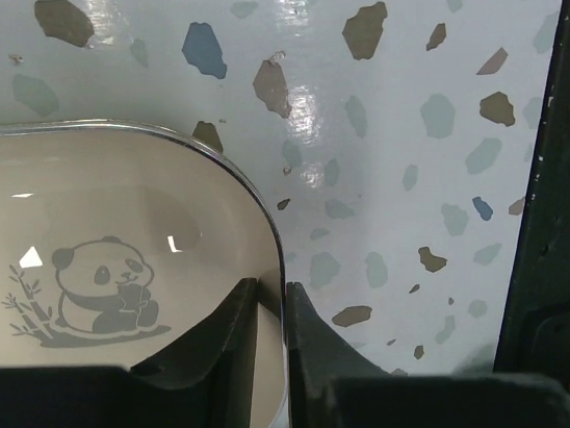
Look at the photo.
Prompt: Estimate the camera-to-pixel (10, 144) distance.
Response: Around 132 mm.

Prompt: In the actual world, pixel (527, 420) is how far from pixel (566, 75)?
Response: Around 183 mm.

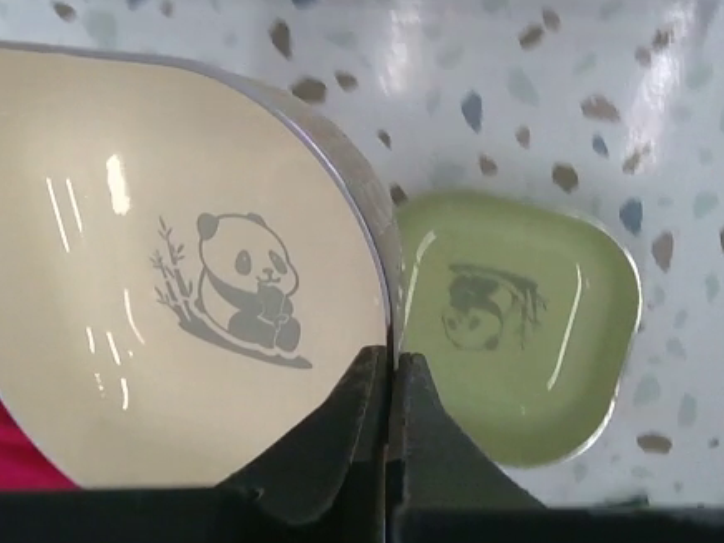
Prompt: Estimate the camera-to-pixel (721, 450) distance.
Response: Around 360 mm.

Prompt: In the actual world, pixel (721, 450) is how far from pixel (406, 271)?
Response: Around 213 mm.

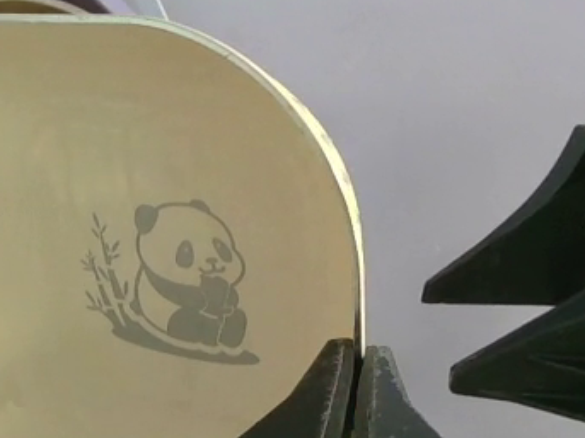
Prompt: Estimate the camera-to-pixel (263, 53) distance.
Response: Around 572 mm.

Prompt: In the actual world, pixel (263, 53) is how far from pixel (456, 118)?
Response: Around 171 mm.

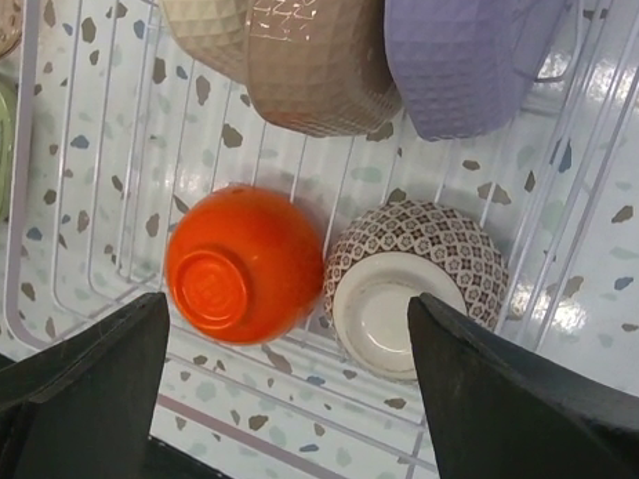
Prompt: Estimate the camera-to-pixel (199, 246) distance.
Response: Around 331 mm.

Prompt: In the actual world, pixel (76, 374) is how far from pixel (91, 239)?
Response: Around 398 mm.

